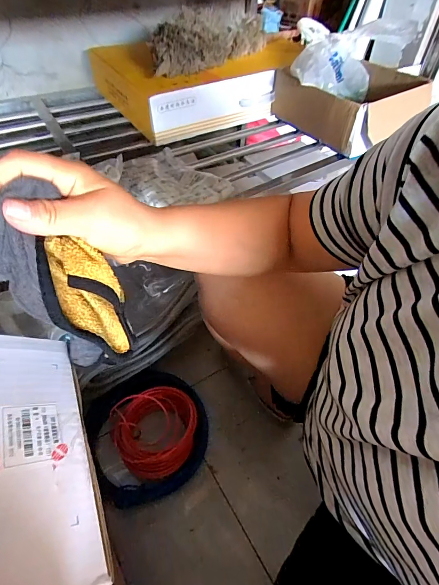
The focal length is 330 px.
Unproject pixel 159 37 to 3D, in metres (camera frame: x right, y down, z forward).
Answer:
(-0.136, -0.581, 0.740)

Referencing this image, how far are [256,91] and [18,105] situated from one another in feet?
2.188

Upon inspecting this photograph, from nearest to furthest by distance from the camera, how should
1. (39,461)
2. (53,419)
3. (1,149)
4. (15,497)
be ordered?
(15,497), (39,461), (53,419), (1,149)

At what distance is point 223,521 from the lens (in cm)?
61.9

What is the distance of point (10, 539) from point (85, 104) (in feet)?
3.507

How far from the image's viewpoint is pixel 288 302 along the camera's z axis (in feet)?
1.467

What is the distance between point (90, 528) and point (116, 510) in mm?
451

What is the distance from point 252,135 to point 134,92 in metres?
0.324

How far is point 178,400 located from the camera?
0.755m

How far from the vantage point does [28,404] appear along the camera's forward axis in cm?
25.6

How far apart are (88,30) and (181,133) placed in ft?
1.558

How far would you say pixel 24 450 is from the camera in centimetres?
23.1

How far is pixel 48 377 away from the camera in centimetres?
28.3

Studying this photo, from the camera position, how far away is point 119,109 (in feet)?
2.970

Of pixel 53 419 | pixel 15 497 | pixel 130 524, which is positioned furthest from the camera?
pixel 130 524

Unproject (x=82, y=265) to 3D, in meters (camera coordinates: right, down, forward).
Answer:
(-0.094, -0.019, 0.224)

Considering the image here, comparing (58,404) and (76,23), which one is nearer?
(58,404)

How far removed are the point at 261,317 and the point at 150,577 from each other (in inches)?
19.29

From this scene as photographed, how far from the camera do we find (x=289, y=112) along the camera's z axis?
33.25 inches

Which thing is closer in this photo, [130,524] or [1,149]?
[130,524]

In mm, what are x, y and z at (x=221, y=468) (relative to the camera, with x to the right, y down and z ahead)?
(4, 367, 684)

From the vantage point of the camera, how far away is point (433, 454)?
189 millimetres
